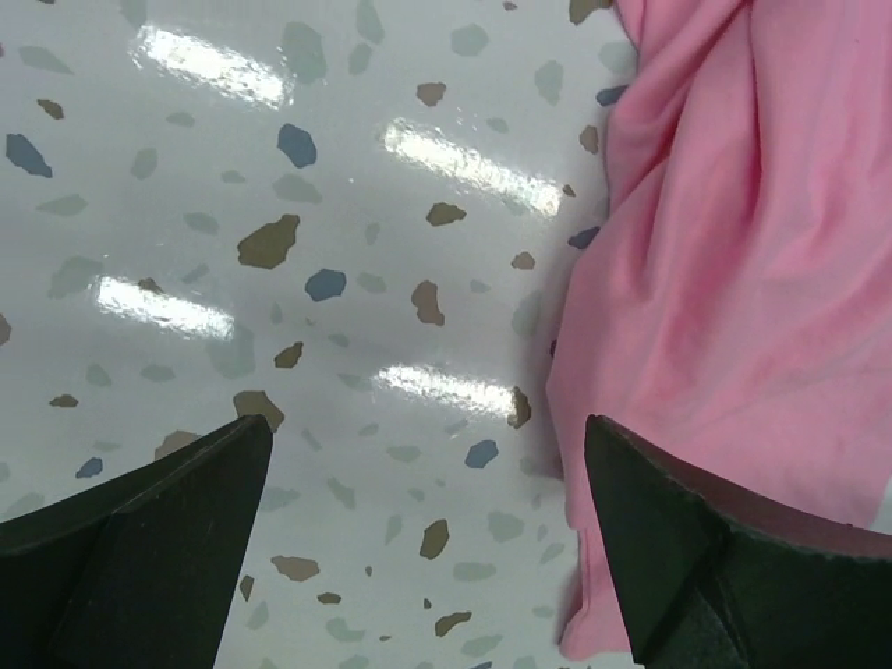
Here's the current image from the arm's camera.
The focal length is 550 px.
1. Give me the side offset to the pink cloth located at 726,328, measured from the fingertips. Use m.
0.120 m right
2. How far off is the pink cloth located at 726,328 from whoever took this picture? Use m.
roughly 0.222 m
